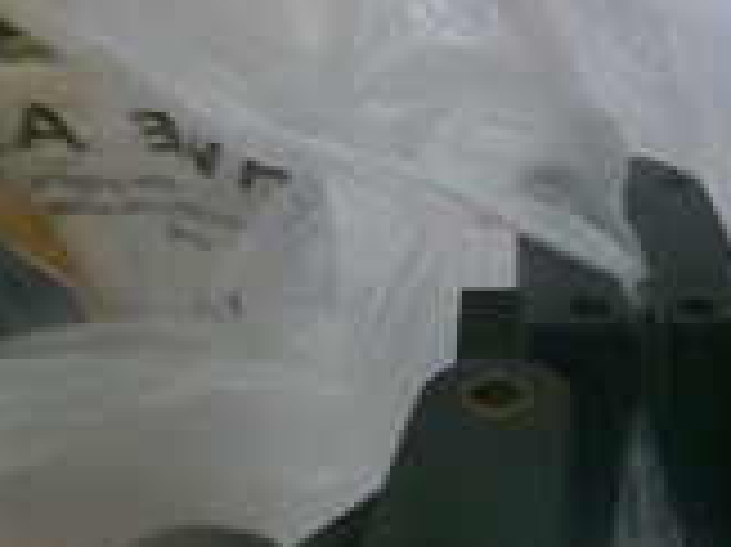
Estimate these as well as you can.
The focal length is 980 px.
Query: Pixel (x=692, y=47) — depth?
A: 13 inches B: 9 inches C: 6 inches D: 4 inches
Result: B
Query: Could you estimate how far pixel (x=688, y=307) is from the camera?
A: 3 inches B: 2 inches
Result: A
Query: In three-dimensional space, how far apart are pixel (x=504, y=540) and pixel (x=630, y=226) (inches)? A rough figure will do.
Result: 2 inches.
